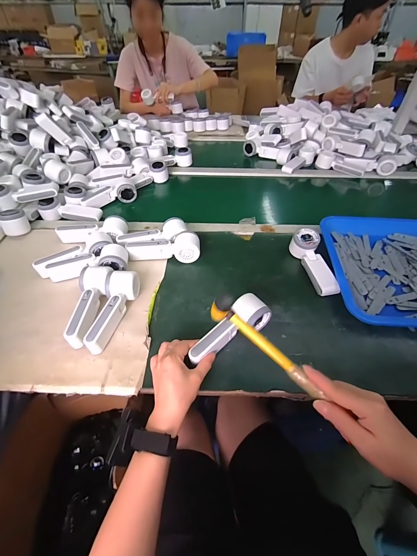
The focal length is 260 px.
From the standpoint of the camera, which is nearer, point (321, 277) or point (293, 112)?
point (321, 277)

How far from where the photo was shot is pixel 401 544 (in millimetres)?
747

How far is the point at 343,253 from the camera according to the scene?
0.60 metres

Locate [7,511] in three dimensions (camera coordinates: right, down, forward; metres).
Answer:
(-0.537, 0.625, 0.686)

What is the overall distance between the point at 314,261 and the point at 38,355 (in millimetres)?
572

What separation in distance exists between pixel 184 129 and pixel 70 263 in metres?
0.96

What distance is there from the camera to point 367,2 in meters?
1.25

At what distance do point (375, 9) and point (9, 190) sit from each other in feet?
5.98

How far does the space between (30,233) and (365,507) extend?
54.06 inches

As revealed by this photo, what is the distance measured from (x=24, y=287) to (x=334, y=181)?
3.469 ft

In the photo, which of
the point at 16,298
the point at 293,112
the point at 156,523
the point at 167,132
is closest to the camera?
the point at 156,523

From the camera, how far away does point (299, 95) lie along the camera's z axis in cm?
171.8

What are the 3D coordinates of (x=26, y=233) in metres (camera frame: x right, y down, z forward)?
(-0.471, -0.115, 0.665)

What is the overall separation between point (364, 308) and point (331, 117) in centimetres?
90.2

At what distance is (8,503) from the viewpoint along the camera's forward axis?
692mm

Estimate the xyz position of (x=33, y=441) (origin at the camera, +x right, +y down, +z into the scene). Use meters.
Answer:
(-0.532, 0.499, 0.781)

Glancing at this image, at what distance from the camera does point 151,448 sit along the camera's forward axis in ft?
1.07

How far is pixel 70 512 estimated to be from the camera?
28.38 inches

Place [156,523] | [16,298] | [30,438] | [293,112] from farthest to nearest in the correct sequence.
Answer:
[293,112] > [30,438] > [16,298] > [156,523]

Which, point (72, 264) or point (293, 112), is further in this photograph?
point (293, 112)

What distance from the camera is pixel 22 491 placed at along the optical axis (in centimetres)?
72.3

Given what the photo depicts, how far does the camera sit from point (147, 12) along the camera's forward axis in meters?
1.20
